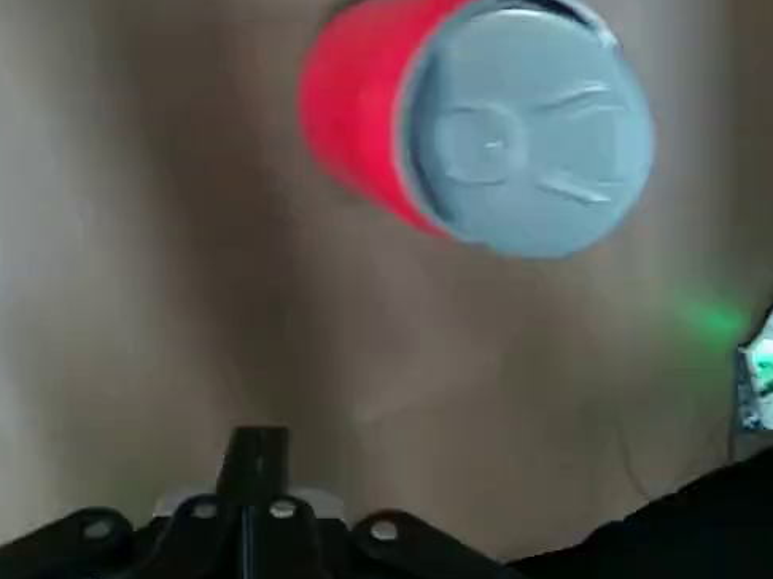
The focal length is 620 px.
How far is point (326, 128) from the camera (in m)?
0.50
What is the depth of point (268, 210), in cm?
59.2
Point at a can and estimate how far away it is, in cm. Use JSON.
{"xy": [481, 107], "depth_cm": 40.1}
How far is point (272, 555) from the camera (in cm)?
9.8
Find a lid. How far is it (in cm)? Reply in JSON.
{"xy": [527, 136], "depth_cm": 41.0}
